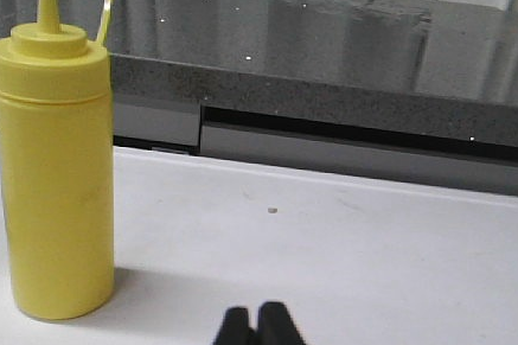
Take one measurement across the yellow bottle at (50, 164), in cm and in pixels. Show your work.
Actual size: about 18.3 cm
Edges: (45, 318), (57, 4)
Size in the image = sqrt((57 - 45)^2 + (318 - 4)^2) = 314 px
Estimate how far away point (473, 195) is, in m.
0.577
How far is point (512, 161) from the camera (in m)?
0.588
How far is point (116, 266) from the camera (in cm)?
41.8
